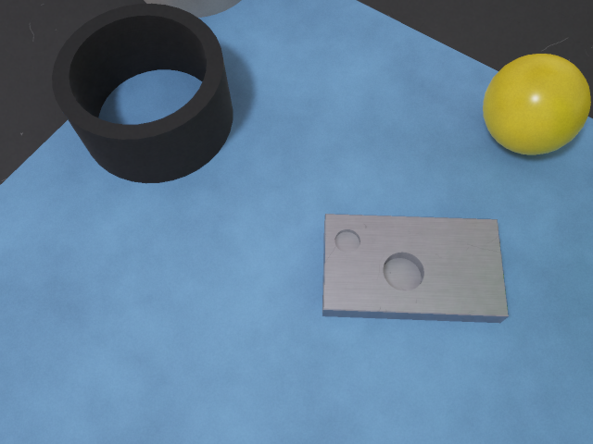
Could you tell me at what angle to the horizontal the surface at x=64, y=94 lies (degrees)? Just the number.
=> 0
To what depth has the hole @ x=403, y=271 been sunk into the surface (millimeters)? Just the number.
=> 9
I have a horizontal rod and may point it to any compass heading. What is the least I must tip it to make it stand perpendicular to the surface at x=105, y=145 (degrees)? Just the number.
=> 0
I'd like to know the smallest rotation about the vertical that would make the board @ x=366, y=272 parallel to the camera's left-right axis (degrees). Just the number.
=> 2
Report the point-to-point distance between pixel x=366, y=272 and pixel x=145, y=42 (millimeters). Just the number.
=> 196
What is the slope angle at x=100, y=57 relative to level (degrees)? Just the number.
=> 90
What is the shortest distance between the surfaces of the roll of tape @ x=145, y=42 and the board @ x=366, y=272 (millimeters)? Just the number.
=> 80
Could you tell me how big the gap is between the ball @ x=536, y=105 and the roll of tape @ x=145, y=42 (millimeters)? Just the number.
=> 149
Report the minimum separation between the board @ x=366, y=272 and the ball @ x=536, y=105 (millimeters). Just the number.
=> 43
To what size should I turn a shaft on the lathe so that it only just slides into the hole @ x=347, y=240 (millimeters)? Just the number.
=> 14
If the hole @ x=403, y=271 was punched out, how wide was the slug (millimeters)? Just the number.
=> 22
